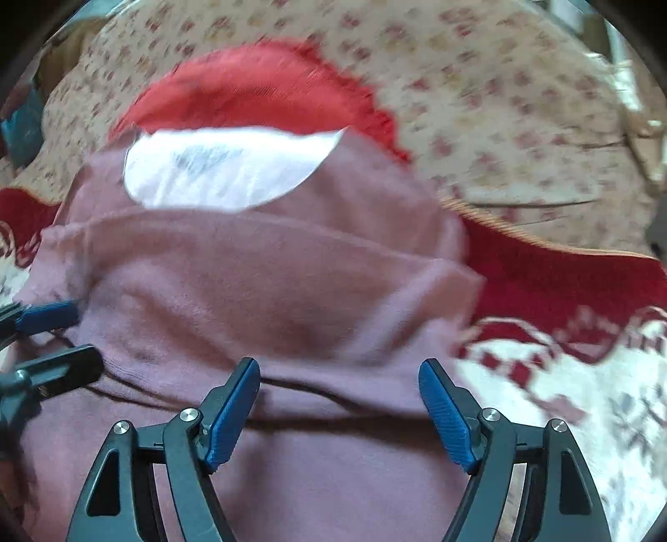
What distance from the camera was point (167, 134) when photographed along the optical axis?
0.152 metres

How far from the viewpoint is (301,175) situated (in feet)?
0.490

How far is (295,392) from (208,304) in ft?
0.225

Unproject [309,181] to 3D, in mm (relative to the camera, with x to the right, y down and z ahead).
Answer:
(-16, -71, 150)

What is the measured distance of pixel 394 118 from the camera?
9.53 inches

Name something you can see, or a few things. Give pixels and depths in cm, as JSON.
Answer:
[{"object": "cream floral sheet", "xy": [500, 104], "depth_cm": 24.1}]

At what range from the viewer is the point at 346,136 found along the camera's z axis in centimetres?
16.7

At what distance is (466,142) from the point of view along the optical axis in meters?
0.246

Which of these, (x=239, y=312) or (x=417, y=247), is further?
(x=417, y=247)

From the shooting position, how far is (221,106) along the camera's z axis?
158mm

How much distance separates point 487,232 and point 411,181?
9.4cm

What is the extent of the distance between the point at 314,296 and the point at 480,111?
1.133 feet

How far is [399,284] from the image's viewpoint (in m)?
0.168

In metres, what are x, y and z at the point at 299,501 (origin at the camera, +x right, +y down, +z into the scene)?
(-0.016, 0.095, 0.090)

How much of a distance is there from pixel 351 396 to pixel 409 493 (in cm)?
6.1

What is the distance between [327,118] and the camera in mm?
171

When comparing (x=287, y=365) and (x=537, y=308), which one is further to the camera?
(x=537, y=308)
